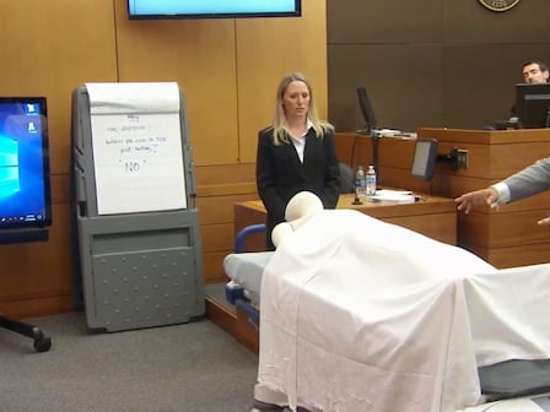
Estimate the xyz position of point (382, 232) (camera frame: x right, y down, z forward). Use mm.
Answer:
(327, 80, 2393)

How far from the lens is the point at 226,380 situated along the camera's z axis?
13.0ft

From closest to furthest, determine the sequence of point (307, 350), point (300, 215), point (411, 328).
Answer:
point (411, 328) → point (307, 350) → point (300, 215)

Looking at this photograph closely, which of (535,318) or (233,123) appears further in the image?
(233,123)

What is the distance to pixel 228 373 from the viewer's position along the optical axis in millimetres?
4057

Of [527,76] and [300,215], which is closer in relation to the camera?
[300,215]

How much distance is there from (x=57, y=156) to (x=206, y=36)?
4.31ft

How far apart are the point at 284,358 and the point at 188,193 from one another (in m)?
2.63

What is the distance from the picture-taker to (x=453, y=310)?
190cm

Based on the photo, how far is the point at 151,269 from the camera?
4.87 meters

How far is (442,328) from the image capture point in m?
1.91

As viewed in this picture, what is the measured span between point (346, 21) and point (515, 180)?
3.69 m

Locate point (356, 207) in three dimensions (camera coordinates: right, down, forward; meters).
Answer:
(0.46, 0.01, 4.44)

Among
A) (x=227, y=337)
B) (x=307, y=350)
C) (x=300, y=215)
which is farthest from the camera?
(x=227, y=337)

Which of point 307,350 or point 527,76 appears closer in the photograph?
point 307,350

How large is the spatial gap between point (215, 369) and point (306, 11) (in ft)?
9.34

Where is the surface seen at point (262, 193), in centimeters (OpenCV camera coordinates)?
(-7, -7, 409)

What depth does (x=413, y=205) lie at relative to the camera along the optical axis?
14.9 ft

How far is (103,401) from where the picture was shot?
3731 millimetres

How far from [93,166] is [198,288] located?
1.00 metres

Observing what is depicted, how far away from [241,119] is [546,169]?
2.87 m

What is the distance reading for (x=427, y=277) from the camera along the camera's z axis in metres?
2.07

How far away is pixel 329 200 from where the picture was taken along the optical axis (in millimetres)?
4137
